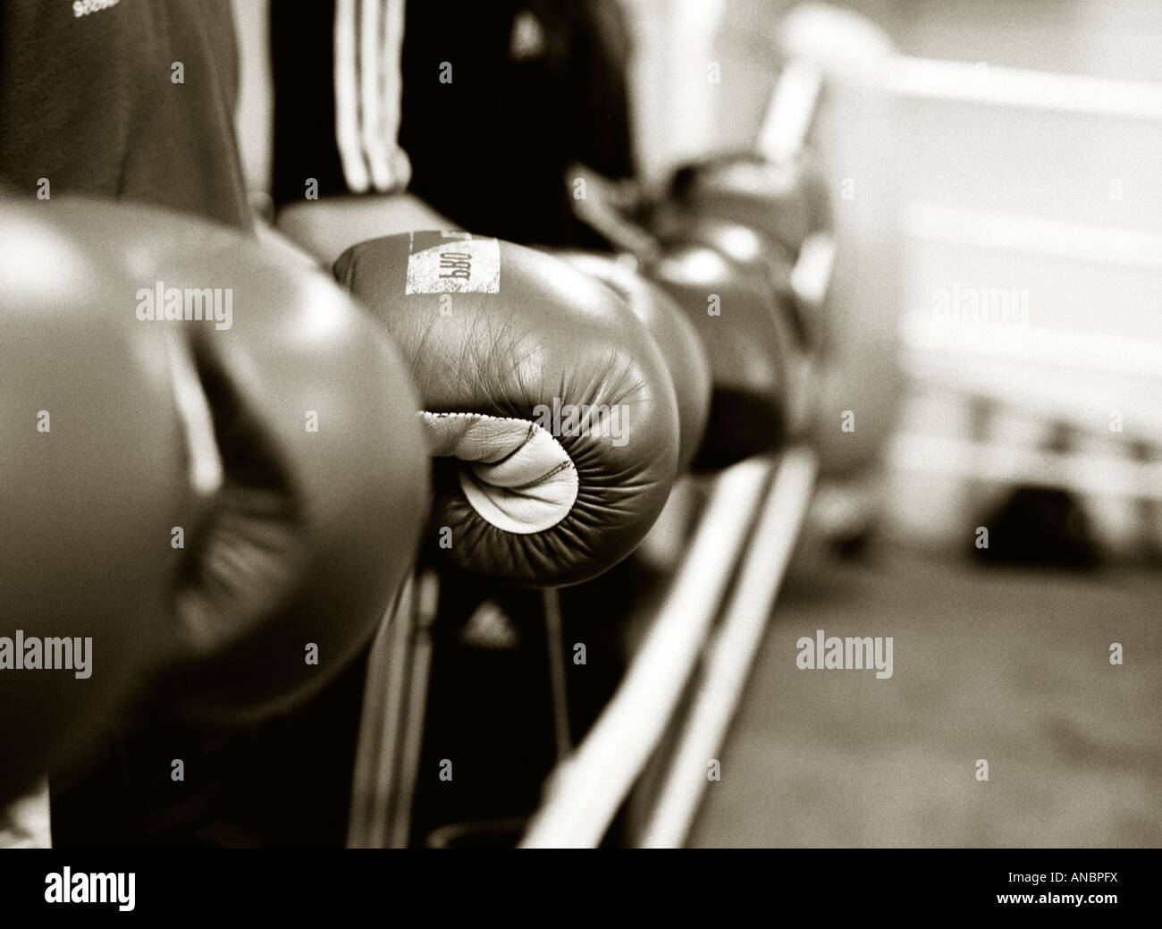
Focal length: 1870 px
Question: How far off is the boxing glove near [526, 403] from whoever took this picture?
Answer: 0.927 metres

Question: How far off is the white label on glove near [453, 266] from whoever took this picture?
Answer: 0.952 metres

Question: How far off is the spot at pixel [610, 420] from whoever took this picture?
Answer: 0.934 metres

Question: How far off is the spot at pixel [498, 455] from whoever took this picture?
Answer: 0.951 metres

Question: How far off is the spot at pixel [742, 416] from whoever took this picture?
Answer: 1.415 metres

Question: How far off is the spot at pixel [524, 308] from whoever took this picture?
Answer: 0.931 metres

